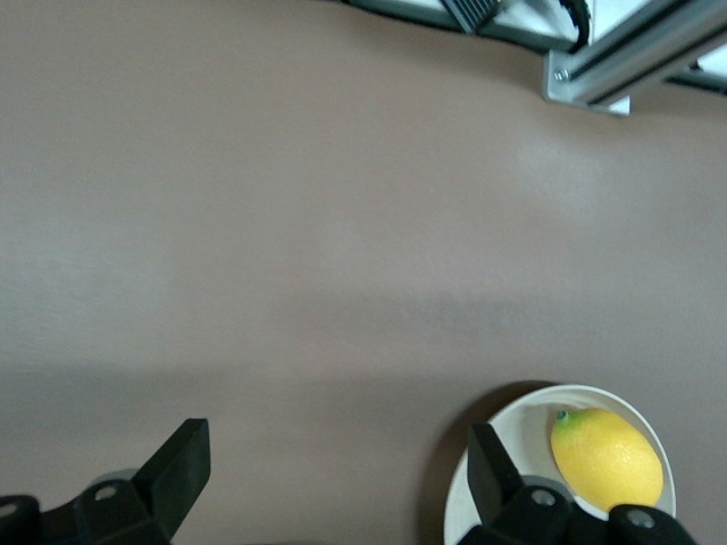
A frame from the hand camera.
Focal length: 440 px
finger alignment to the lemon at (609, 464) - 17.1cm to the right, then 7.3cm down
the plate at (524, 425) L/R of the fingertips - Right
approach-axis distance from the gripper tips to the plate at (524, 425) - 16.8cm
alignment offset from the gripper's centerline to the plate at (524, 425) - 13.1cm to the right, then 6.7cm down
